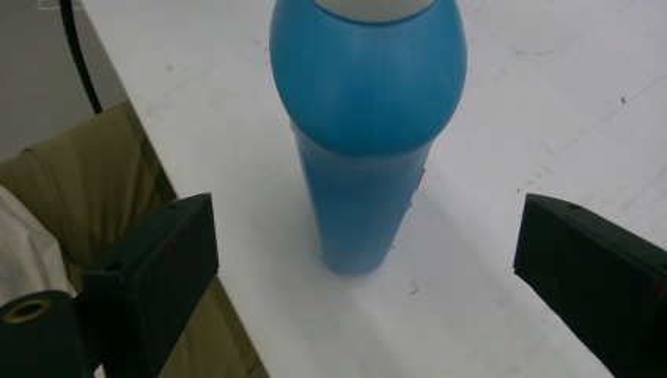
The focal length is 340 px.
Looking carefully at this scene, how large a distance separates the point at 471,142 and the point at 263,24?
214 millimetres

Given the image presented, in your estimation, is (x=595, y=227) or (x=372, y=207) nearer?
(x=595, y=227)

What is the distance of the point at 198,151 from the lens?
263 millimetres

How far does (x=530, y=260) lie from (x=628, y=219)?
211mm

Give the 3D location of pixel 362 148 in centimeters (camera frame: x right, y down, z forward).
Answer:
(0.8, -1.0, 8.4)

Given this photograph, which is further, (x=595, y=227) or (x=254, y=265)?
(x=254, y=265)

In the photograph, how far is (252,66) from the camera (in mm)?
296

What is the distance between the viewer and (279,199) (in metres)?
0.25

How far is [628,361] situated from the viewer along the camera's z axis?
66 millimetres

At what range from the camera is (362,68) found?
0.08 m

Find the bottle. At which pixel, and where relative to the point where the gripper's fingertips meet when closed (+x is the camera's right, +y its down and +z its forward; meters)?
(365,128), offset (-0.001, -0.023, -0.031)

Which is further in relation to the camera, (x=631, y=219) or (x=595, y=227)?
(x=631, y=219)

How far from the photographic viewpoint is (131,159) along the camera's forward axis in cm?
43.1

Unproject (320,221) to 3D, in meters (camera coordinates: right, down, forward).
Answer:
(-0.005, 0.013, 0.142)

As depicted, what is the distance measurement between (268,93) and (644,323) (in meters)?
0.27

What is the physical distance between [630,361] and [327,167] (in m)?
0.08

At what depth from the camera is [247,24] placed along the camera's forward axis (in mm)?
317

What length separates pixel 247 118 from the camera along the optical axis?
274 mm
